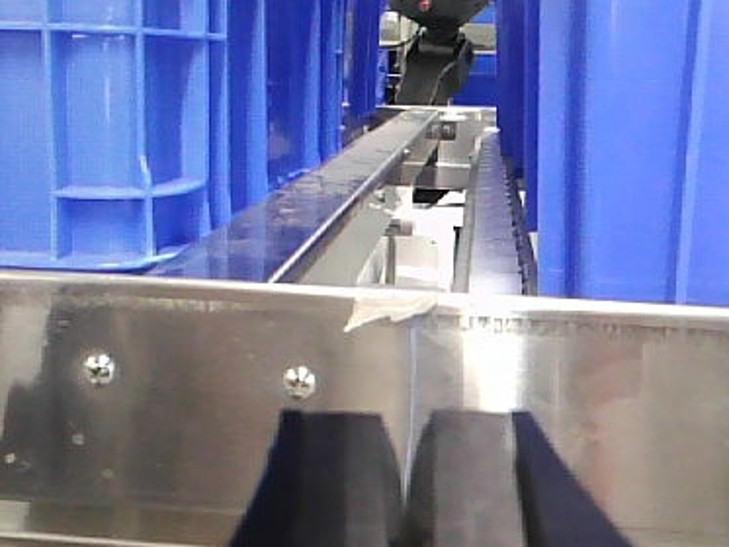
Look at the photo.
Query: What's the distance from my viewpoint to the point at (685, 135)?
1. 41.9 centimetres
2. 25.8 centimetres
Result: 2
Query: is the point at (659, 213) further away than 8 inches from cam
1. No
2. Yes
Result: 2
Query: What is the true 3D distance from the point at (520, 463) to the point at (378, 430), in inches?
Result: 0.6 inches
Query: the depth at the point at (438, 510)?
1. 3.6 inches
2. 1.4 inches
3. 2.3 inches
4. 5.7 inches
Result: 1
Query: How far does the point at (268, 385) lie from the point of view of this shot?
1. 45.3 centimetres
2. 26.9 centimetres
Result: 2
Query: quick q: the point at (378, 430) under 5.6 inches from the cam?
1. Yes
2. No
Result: 1
